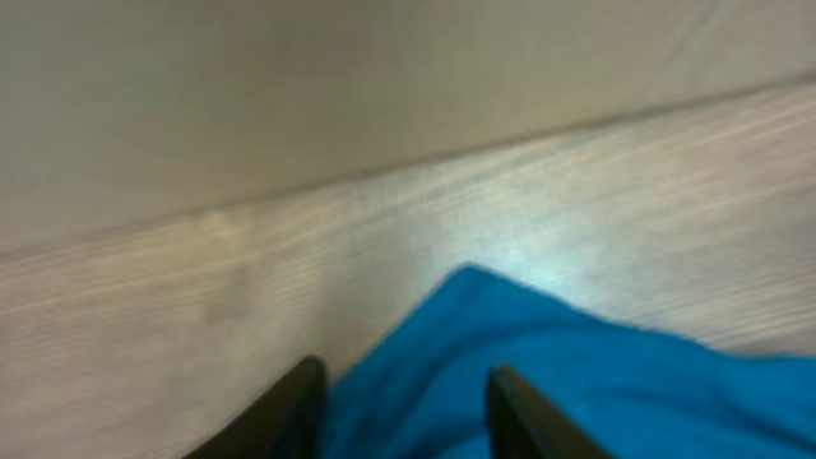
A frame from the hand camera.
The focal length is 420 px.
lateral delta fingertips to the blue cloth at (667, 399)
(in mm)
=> Right by 157 mm
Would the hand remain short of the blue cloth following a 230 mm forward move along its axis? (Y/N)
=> N
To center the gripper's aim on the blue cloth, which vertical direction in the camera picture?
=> Down
